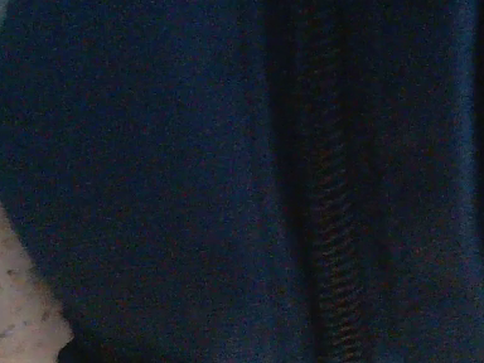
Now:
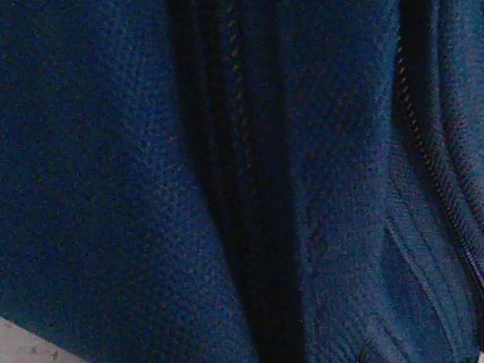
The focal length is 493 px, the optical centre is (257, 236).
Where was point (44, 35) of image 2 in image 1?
moved
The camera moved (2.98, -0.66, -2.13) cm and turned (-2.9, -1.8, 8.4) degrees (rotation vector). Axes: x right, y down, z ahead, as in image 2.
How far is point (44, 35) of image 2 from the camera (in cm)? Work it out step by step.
Same point in image 1: it moved, so can't triangulate
Depth by eye ~ 7.7 cm
